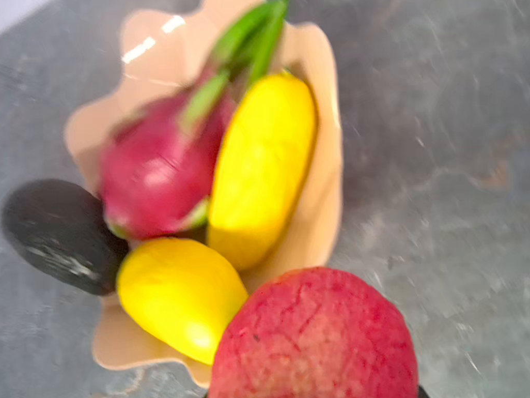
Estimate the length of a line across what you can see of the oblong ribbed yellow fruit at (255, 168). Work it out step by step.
Actual size ~ 5.1 cm
Edges: (218, 157), (302, 183)
Size in pixels = sqrt((302 - 218)**2 + (183 - 157)**2) = 88 px
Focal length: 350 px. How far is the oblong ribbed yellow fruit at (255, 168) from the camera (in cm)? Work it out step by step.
Distance = focal length * actual size / size in pixels = 350 * 5.1 / 88 = 20.3 cm
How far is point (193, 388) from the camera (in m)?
0.277
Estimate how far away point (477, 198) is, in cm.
20.3
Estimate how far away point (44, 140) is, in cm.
44.1
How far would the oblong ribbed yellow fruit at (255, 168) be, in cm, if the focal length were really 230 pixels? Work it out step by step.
Distance = focal length * actual size / size in pixels = 230 * 5.1 / 88 = 13.3 cm
